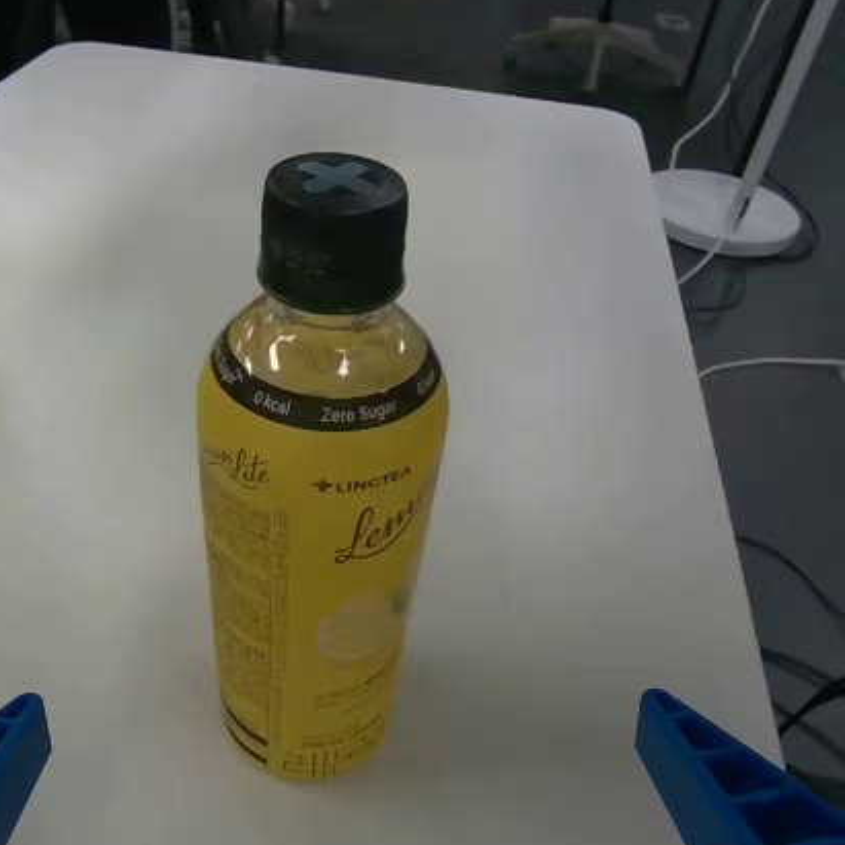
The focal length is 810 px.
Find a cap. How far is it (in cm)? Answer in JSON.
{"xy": [321, 231], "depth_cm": 15.7}
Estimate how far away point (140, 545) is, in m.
0.358
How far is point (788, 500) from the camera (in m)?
1.519
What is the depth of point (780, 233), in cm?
220.2
